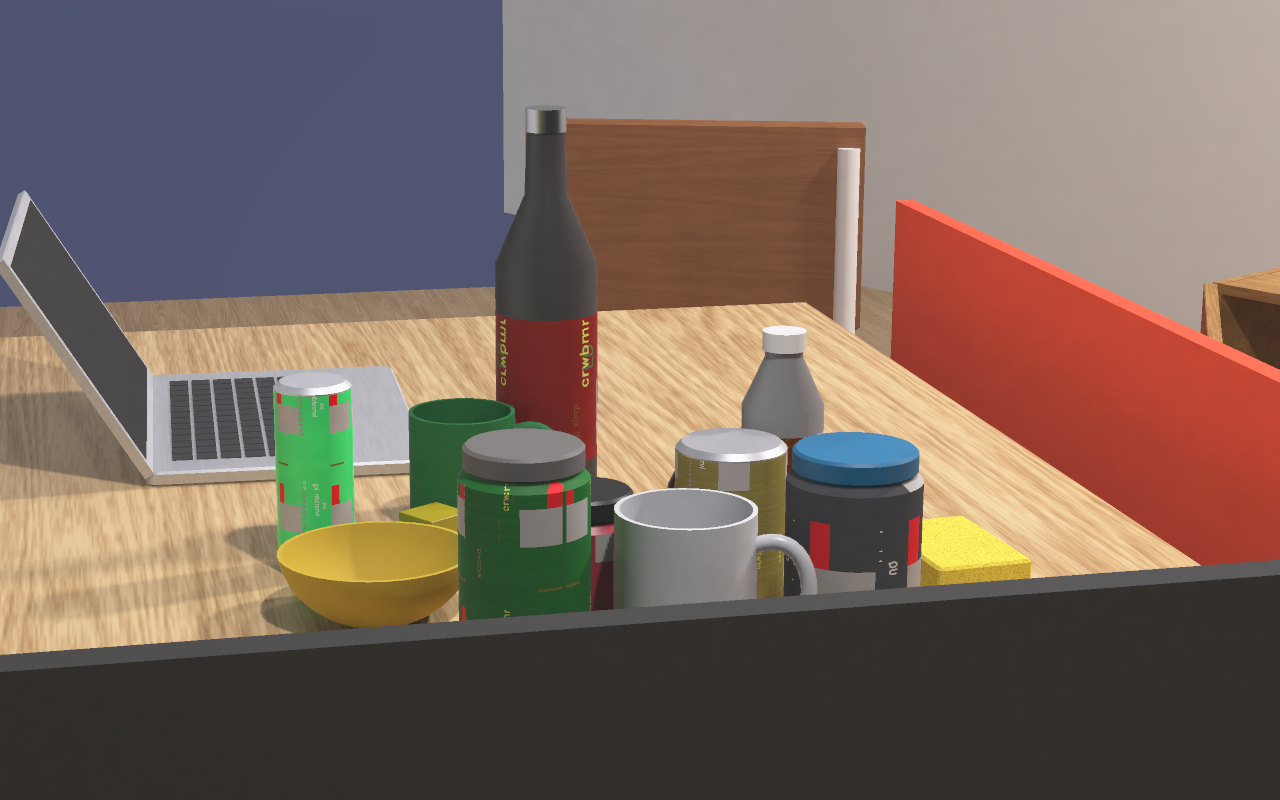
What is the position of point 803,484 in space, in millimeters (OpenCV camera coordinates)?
(100, 52, 1432)

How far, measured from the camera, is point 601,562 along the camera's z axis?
4.720 feet

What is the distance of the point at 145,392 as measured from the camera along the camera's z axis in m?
2.02

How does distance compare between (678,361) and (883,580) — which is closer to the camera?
(883,580)

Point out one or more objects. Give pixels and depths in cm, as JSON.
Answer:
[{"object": "can", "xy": [313, 453], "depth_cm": 158.3}, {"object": "jar", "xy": [855, 512], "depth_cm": 141.6}]

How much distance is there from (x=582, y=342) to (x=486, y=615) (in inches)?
15.94

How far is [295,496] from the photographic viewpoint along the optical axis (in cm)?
159.2

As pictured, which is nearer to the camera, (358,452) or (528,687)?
(528,687)

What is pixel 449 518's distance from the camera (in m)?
1.63

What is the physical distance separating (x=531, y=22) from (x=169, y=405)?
512.6 cm

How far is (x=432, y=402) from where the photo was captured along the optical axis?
1.72m

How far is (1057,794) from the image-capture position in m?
1.06

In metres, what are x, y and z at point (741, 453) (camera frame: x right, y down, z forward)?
(0.066, 0.035, 1.514)

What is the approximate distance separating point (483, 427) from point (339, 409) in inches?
4.84

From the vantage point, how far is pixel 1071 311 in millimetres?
2091

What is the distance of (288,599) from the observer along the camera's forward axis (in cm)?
156.4

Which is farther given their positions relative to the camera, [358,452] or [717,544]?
[358,452]

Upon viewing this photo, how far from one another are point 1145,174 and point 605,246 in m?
2.82
